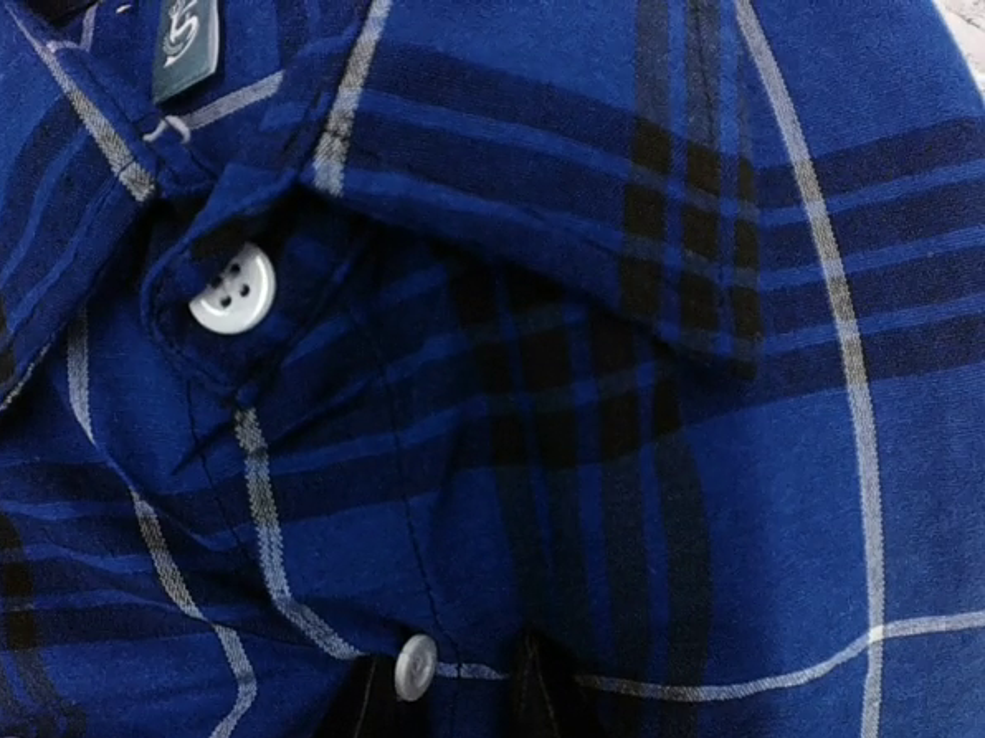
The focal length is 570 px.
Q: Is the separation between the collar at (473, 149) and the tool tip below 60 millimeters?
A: no
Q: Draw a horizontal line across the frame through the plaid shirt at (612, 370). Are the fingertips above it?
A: no
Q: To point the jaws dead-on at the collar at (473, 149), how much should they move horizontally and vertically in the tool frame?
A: right: 3 millimeters, up: 85 millimeters
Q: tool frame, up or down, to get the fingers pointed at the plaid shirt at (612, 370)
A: up
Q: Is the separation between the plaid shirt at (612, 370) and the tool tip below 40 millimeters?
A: no
